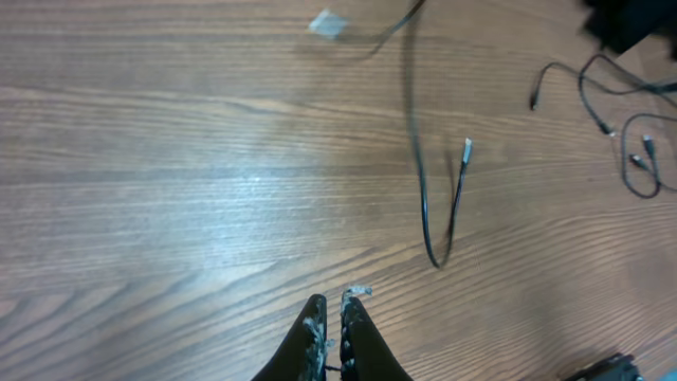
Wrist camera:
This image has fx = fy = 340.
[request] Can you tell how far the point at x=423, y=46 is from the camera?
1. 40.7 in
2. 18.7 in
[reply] 2. 18.7 in
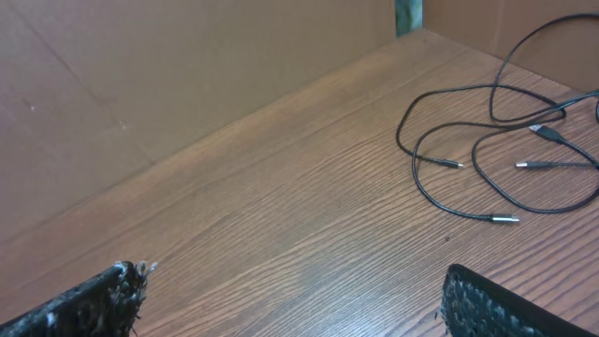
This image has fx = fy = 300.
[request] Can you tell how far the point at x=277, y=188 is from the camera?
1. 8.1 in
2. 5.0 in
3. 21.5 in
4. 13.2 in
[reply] 3. 21.5 in
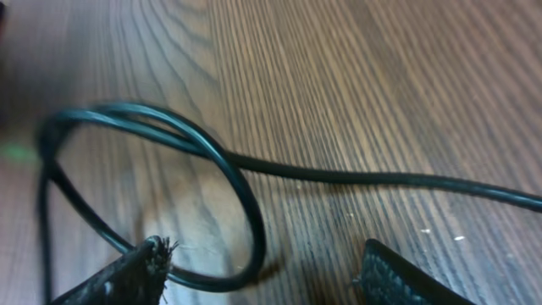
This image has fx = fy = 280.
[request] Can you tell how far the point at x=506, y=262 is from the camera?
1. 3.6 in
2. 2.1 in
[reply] 1. 3.6 in
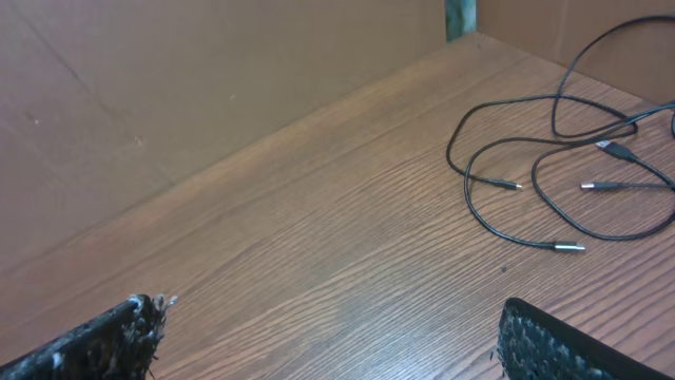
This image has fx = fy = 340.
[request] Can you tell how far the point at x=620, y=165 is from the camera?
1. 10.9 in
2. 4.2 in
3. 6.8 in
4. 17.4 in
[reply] 4. 17.4 in
